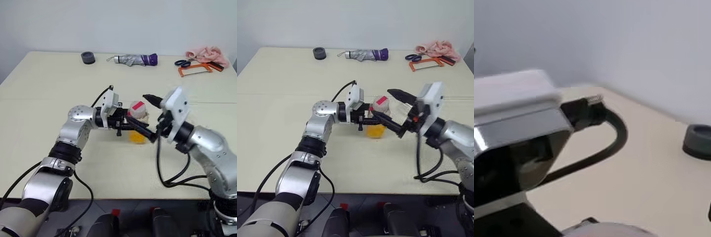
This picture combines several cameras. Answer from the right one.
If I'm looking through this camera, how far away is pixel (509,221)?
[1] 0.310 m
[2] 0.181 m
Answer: 2
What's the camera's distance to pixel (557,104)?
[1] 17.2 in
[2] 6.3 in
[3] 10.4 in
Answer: 2
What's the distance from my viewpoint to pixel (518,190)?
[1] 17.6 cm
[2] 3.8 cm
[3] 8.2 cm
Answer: 1
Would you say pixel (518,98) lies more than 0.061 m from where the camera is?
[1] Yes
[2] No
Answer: 1
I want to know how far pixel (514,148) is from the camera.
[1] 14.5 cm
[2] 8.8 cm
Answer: 1
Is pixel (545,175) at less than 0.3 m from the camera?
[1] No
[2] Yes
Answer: 2
